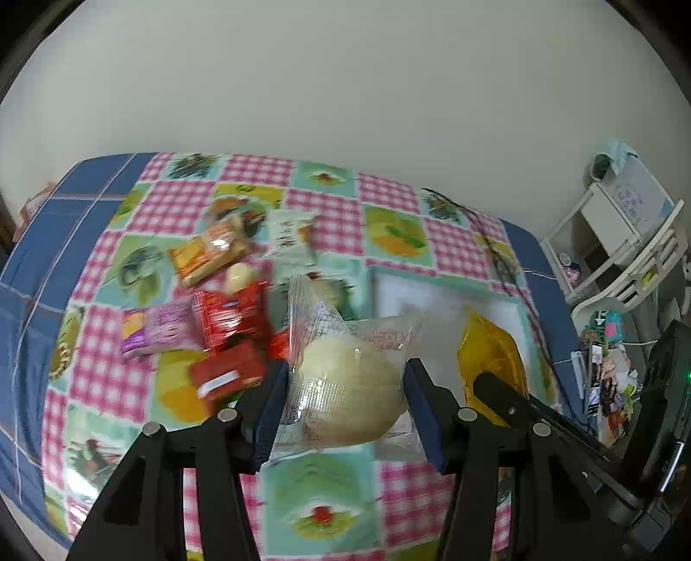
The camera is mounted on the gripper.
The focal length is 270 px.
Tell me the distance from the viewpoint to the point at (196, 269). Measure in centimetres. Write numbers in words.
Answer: twenty-eight centimetres
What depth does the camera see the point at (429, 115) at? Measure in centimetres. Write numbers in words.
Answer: thirty-nine centimetres
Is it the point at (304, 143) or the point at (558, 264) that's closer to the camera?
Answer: the point at (304, 143)
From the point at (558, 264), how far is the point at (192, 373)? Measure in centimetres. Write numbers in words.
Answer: eighty-nine centimetres
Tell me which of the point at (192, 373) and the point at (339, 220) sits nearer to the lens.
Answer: the point at (192, 373)
